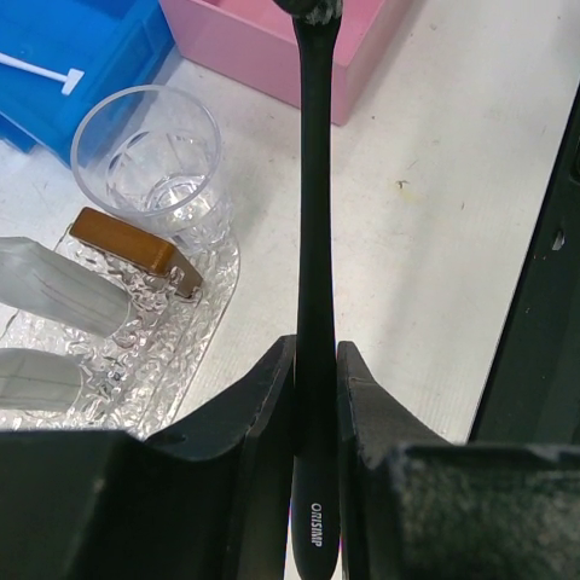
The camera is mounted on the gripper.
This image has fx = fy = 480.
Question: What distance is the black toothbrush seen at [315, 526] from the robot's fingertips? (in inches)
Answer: About 2.1in straight-line.

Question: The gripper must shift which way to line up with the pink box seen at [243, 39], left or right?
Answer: I'm going with left.

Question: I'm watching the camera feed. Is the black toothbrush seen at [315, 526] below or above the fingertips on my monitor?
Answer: In the image, the black toothbrush seen at [315, 526] is below the fingertips.

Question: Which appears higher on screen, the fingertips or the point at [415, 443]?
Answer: In the shot, the fingertips appear higher than the point at [415, 443].

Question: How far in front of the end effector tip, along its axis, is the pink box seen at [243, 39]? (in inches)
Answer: 10.3in along the approach axis.

